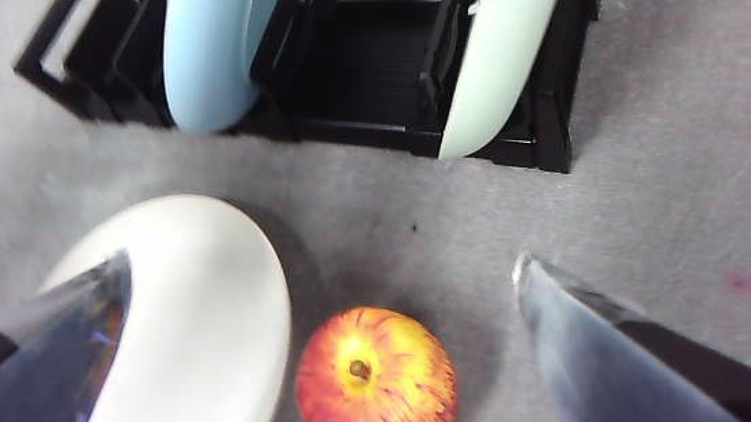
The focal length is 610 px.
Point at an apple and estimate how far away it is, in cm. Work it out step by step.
Location: (377, 384)
Edges: (305, 349), (455, 415)
Size in the image = sqrt((455 - 305)^2 + (415 - 349)^2) = 164 px
Actual size: about 7.3 cm
Depth = focal length * actual size / size in the image = 610 * 7.3 / 164 = 27.2 cm
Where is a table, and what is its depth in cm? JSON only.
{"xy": [656, 223], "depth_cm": 31.1}
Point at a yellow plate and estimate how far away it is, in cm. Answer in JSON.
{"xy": [200, 320], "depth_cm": 38.4}
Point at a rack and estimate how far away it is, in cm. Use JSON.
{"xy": [370, 79], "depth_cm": 42.3}
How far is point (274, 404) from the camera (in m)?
0.321
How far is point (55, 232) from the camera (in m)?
0.481
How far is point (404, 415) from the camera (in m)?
0.257
